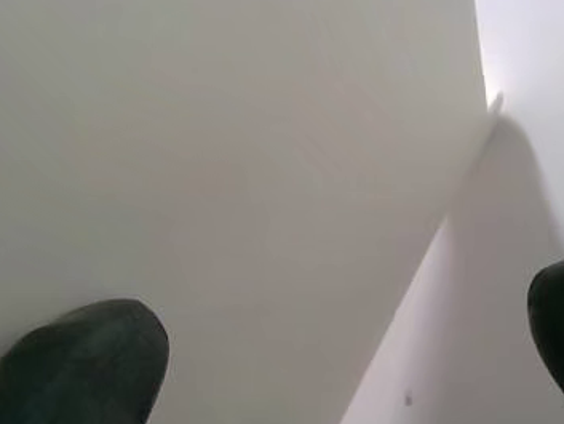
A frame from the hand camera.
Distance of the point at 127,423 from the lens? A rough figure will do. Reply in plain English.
Somewhere near 3 in.
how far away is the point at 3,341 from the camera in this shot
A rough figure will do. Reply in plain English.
I'd estimate 3 in.
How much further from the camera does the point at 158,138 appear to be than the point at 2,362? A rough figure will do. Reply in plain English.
Around 1 in deeper.
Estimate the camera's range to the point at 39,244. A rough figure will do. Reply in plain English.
Close to 3 in.
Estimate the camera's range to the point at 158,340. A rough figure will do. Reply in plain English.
About 4 in.
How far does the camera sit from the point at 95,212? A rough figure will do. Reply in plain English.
It's 4 in away.
